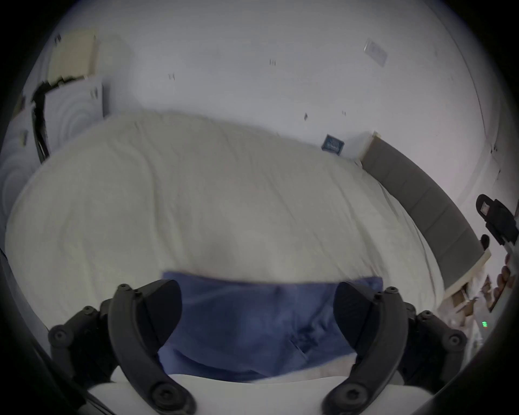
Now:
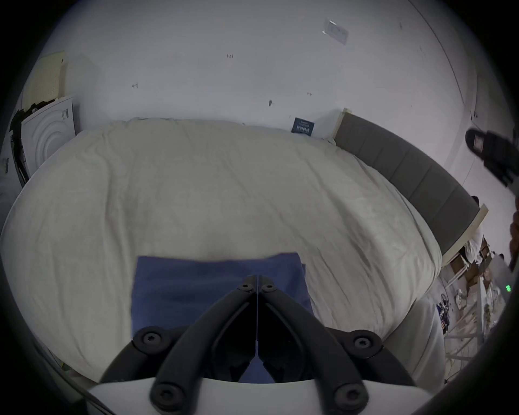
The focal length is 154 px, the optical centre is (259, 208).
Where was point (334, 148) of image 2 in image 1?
[361, 172]
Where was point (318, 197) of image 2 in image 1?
[349, 227]
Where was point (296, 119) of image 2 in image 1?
[327, 136]
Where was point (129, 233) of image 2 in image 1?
[183, 250]
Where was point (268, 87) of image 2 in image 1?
[306, 102]
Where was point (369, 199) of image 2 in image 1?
[389, 231]
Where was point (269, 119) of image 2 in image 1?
[303, 134]
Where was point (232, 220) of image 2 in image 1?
[282, 245]
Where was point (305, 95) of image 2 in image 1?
[340, 114]
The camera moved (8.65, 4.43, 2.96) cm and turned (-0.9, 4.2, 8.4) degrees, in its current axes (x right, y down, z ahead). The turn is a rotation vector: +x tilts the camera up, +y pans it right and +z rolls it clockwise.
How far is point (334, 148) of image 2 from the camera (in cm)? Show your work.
Match in image 1: (361, 172)
Lens distortion: too large to triangulate
Estimated depth ≈ 93.5 cm
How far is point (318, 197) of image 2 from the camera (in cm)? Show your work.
Match in image 1: (349, 227)
Lens distortion: too large to triangulate
Estimated depth ≈ 41.6 cm
